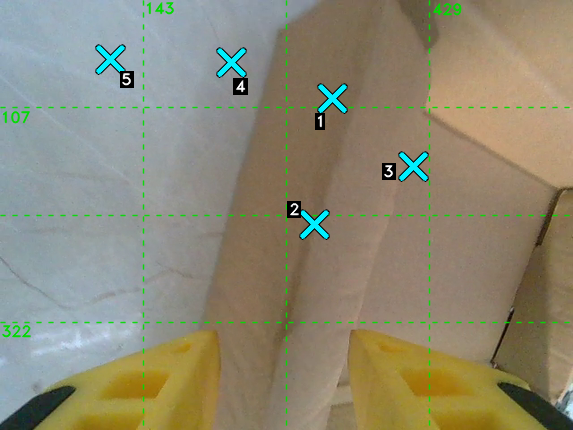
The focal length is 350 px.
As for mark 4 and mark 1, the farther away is mark 4.
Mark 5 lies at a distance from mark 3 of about 6 in.
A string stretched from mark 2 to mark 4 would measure 3 in.
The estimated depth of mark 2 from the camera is 4 in.
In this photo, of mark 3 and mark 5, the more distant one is mark 3.
